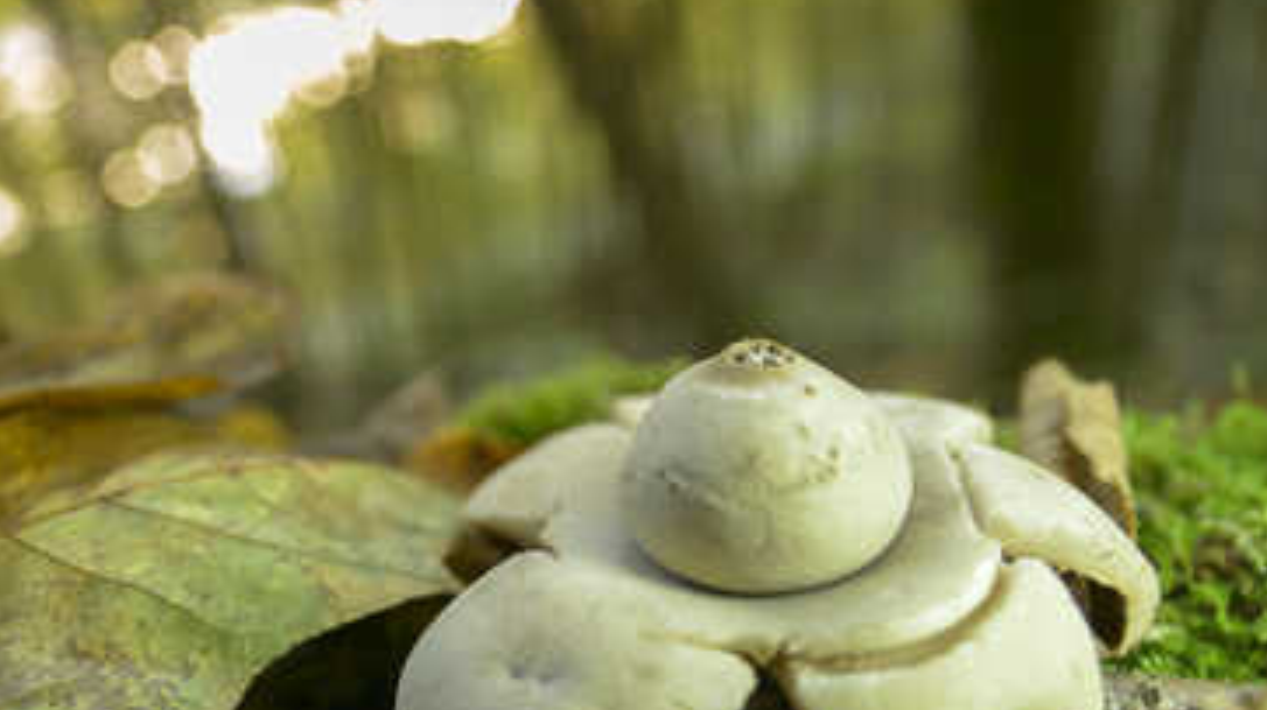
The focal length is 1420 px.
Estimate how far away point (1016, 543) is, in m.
0.166
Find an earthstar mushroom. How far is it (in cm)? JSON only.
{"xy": [754, 585], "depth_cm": 15.9}
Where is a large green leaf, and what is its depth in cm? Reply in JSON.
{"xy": [96, 627], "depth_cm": 17.5}
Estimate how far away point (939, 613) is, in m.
0.152
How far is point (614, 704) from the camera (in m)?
0.145
